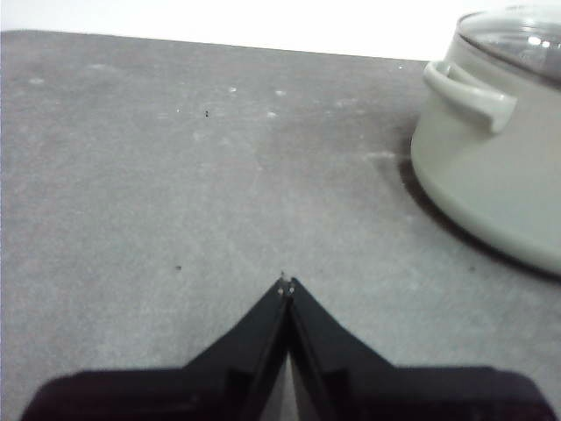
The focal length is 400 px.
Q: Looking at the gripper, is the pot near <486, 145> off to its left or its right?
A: right
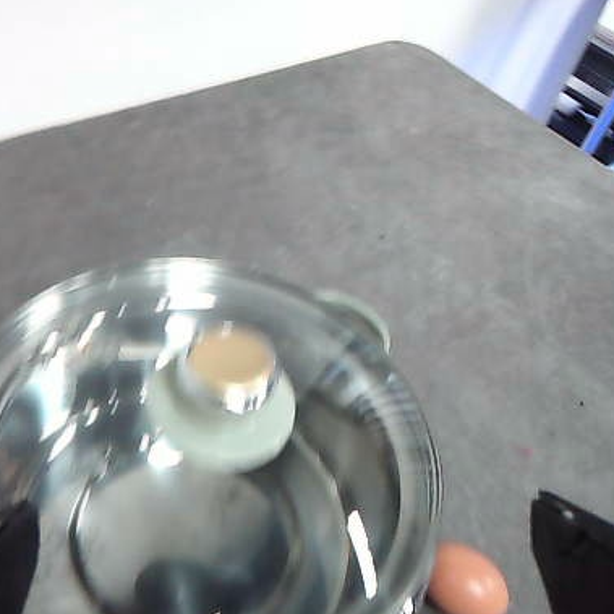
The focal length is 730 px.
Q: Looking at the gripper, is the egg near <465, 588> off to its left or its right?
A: right
